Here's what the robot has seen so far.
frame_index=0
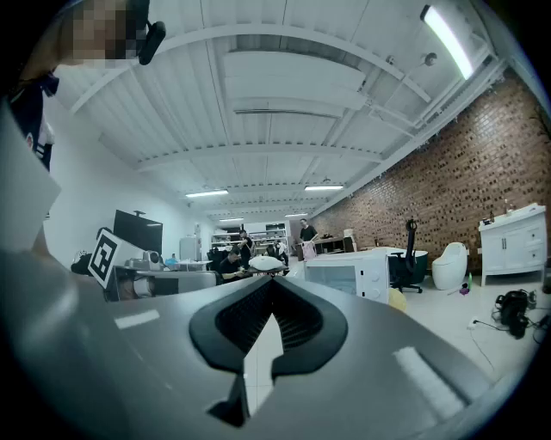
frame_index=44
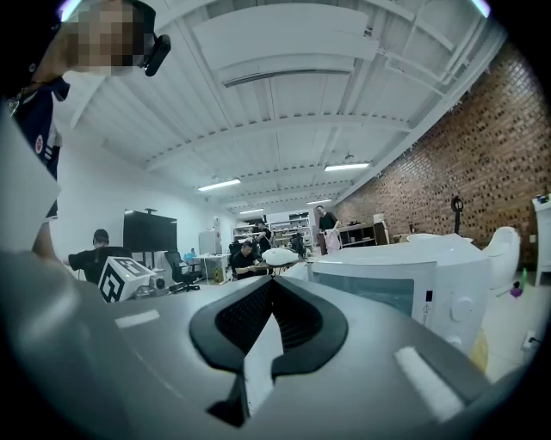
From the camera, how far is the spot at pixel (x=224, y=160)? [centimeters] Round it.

about 281 centimetres

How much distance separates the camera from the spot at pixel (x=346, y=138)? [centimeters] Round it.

about 241 centimetres

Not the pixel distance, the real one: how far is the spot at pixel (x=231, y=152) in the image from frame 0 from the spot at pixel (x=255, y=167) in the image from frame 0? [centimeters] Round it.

about 89 centimetres

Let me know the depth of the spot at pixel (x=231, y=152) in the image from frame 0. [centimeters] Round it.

about 221 centimetres

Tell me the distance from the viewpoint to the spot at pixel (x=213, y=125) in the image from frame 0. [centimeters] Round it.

about 174 centimetres

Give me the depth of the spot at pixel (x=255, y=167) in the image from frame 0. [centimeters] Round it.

about 304 centimetres

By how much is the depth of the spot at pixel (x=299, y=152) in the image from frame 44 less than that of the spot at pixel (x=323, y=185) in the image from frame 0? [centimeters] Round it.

62 centimetres

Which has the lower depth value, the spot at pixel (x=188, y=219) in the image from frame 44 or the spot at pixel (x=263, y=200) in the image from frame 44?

the spot at pixel (x=188, y=219) in the image from frame 44

